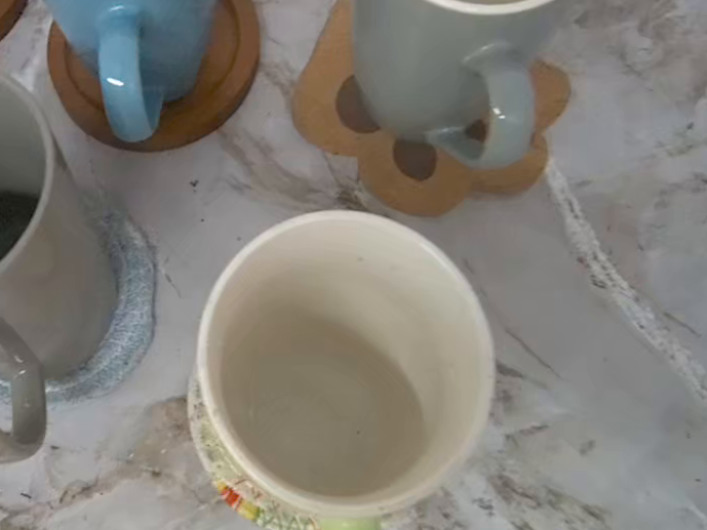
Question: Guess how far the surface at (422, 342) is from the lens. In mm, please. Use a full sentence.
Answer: The range from the camera to the surface at (422, 342) is 239 mm.

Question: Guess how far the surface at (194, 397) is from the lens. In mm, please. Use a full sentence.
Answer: The range from the camera to the surface at (194, 397) is 289 mm.

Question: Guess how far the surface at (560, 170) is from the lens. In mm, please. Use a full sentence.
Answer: The range from the camera to the surface at (560, 170) is 357 mm.

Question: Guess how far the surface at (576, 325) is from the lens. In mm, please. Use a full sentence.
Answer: The range from the camera to the surface at (576, 325) is 331 mm.

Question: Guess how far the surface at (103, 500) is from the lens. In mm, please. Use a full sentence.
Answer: The range from the camera to the surface at (103, 500) is 276 mm.

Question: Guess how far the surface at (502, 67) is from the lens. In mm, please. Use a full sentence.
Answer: The range from the camera to the surface at (502, 67) is 255 mm.

